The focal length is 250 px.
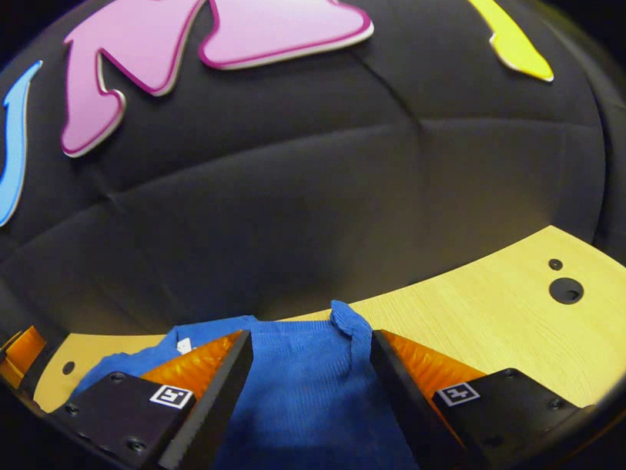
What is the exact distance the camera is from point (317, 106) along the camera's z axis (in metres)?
0.187

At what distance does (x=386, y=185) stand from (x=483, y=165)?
12.6cm

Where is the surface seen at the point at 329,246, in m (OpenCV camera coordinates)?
(0.018, 0.015, 0.266)

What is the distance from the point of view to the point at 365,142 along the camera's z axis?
20.6 centimetres

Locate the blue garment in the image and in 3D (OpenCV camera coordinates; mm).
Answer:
(307,406), at (-4, 175, 174)

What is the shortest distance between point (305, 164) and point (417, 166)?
110 mm

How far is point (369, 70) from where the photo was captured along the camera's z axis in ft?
0.553

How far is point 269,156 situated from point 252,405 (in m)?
0.271

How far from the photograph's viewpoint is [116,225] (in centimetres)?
23.4

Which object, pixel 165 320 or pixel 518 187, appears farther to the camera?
pixel 165 320

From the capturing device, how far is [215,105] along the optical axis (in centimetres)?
17.8

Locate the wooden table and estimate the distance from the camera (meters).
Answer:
(507,313), 0.203 meters

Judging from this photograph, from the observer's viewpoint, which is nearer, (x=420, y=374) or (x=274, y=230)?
(x=420, y=374)

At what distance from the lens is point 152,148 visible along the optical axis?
192 millimetres

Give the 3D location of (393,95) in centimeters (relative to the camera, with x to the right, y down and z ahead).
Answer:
(7.3, -14.1, 18.3)

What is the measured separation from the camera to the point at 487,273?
0.897ft

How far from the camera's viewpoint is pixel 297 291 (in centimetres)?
30.0

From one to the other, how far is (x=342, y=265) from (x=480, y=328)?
0.593 feet

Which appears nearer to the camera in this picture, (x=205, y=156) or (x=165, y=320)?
(x=205, y=156)
